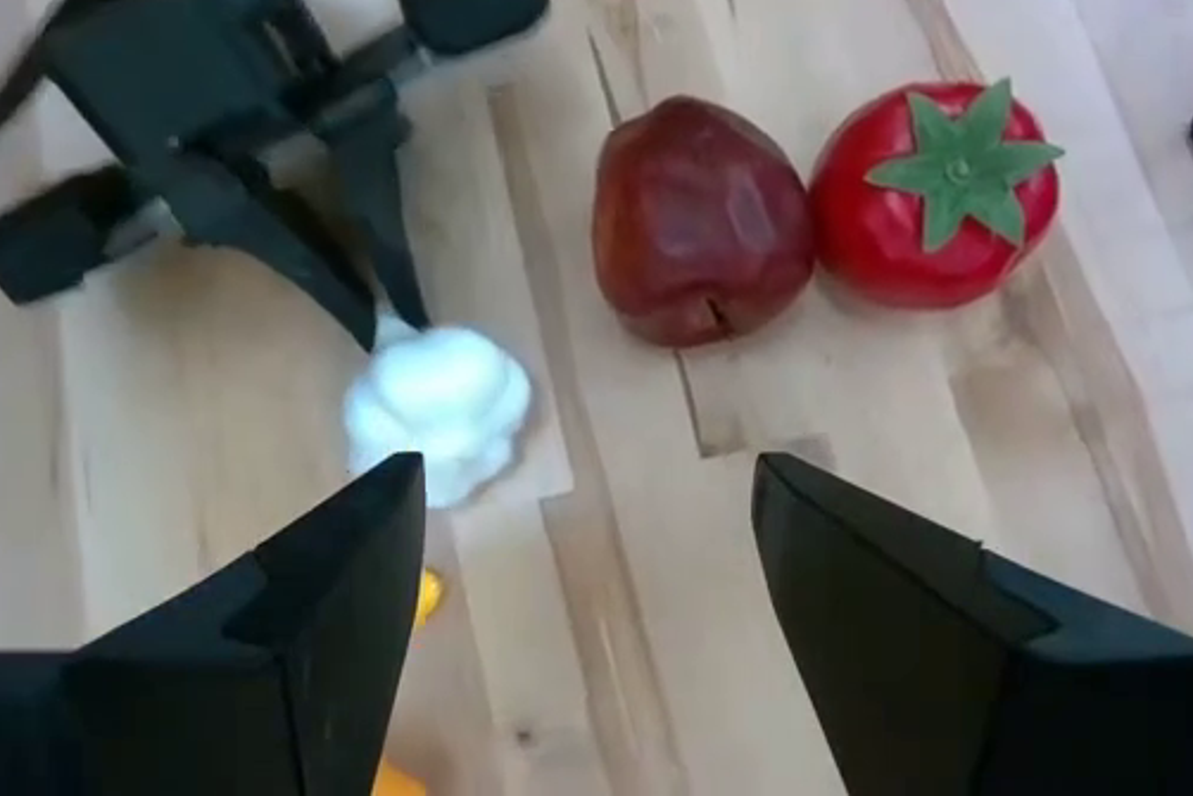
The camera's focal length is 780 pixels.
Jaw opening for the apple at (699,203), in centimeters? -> approx. 6.2 centimeters
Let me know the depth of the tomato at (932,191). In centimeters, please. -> approx. 21.0 centimeters
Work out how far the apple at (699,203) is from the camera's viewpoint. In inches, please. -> approx. 8.5 inches
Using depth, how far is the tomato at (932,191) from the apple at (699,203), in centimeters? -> approx. 6.3 centimeters
